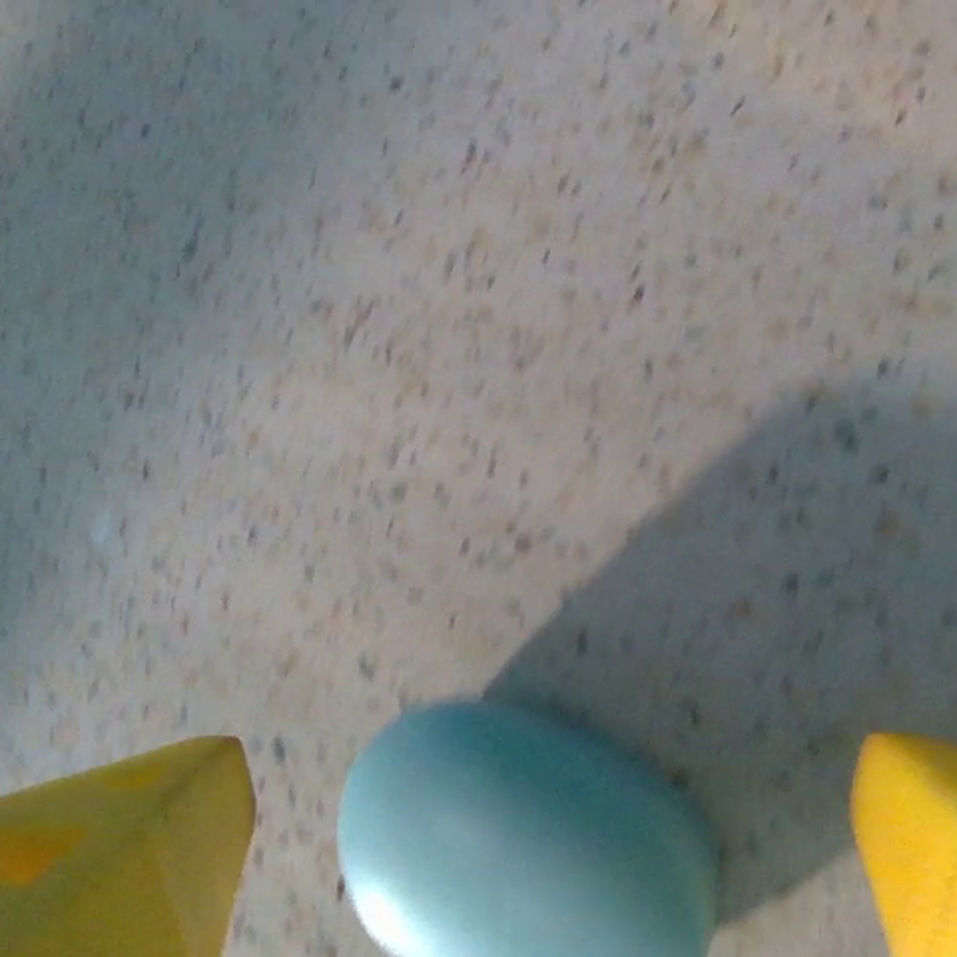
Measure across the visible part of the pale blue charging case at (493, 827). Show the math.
Real span: about 5.9 cm
Edge pixels: (339, 827), (708, 827)
Span in the image = 708 - 339 = 369 px
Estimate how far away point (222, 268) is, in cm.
18.1
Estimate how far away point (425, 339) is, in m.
0.158
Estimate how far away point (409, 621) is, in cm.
15.1
